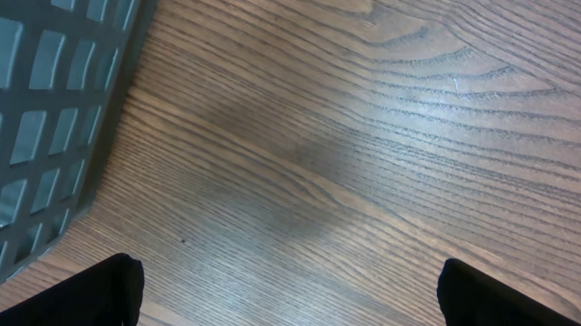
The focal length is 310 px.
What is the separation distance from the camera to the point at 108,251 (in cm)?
25.7

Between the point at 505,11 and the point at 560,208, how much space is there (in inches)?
5.52

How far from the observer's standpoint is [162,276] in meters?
0.256

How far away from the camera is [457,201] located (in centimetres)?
22.4

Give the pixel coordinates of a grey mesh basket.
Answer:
(45, 114)

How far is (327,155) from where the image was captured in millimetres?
227

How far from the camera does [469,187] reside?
0.222m

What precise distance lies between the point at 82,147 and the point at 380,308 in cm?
23.9

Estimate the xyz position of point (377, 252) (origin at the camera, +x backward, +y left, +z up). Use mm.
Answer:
(-236, -66, -68)

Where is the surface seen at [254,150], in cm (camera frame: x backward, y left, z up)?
(-23.1, 2.6, 1.0)

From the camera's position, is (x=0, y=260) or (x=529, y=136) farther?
(x=529, y=136)

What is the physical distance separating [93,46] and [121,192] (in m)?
0.126

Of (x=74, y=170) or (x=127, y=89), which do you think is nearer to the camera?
(x=74, y=170)

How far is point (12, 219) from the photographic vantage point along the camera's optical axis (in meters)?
0.151

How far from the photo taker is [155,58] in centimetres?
22.5

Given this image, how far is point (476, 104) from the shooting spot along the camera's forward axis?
0.694 feet

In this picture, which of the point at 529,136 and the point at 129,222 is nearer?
the point at 529,136
